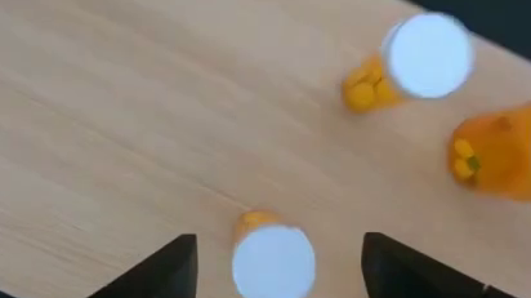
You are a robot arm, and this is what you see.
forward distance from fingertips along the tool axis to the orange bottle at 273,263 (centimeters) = 1.6
